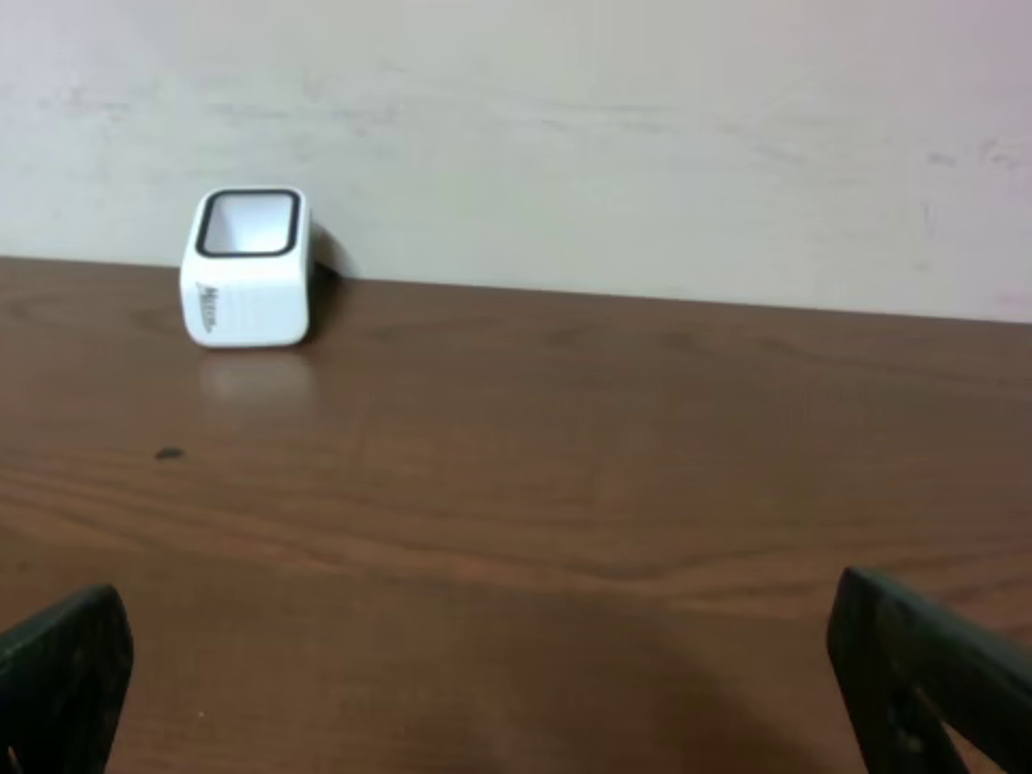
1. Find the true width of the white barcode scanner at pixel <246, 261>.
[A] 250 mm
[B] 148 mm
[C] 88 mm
C
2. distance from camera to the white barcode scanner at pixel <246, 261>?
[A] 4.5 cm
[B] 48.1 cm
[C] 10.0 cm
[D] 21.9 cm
B
